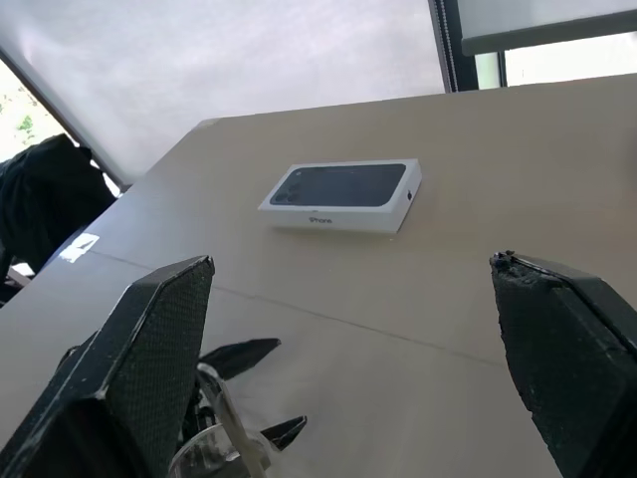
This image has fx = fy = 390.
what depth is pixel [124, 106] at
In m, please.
1.218 meters.
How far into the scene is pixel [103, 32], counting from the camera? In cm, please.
103.3 centimeters.
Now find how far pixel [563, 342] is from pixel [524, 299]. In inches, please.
0.6 inches.
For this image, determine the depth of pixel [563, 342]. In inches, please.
2.7 inches.
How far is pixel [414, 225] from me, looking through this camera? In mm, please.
396 millimeters.
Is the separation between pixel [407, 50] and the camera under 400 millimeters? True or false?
False.
